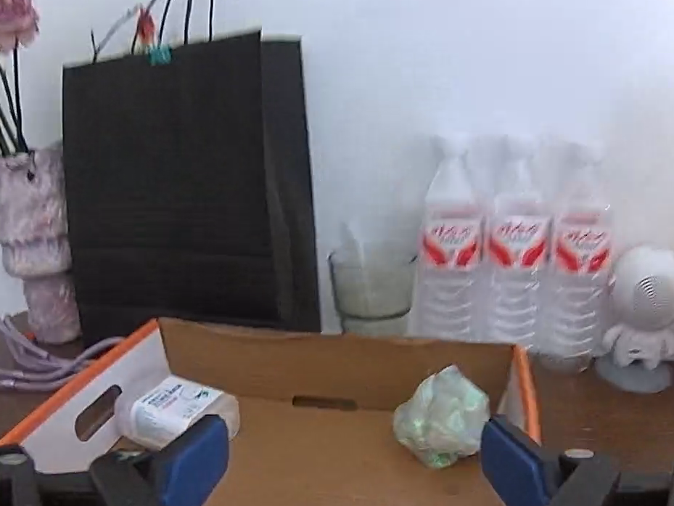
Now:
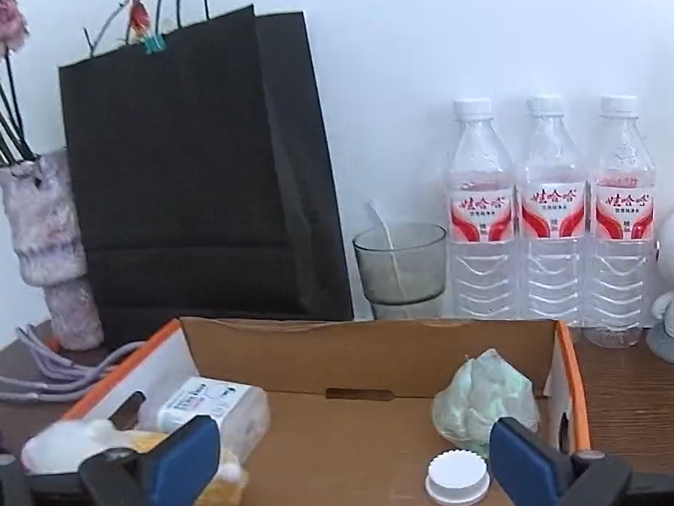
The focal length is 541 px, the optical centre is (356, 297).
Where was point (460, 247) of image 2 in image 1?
[428, 271]
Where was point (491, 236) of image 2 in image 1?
[458, 262]
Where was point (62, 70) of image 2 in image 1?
[66, 70]
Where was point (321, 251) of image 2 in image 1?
[297, 265]
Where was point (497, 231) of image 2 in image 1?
[464, 258]
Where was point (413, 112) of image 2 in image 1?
[394, 142]
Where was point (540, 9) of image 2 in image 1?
[520, 56]
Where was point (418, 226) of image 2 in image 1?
[390, 248]
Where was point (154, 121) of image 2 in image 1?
[152, 129]
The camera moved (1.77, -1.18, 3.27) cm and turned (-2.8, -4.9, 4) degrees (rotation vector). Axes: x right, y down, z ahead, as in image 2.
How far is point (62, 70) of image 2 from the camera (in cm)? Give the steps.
In image 1: (66, 70)
Lens distortion: too large to triangulate
Estimated depth ≈ 45.1 cm
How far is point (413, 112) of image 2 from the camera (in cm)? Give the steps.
In image 1: (394, 142)
Lens distortion: too large to triangulate
Estimated depth ≈ 47.3 cm
